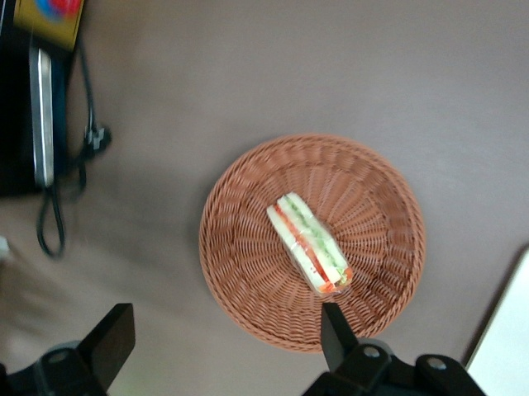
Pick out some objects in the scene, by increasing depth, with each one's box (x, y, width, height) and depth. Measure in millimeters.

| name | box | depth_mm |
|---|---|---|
| sandwich | [267, 192, 86, 103] | 378 |
| yellow emergency stop box | [13, 0, 71, 50] | 429 |
| brown wicker basket | [200, 134, 225, 218] | 444 |
| white board | [467, 249, 62, 147] | 462 |

